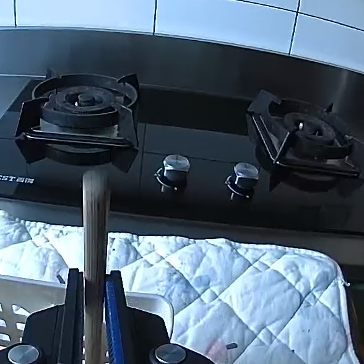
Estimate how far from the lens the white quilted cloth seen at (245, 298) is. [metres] 0.390 metres
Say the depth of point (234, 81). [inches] 34.4 inches
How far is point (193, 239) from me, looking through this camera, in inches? 19.2 inches
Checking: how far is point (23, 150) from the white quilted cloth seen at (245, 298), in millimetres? 413 millimetres
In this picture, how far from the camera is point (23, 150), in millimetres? 577 millimetres
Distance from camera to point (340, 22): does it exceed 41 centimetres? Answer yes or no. Yes
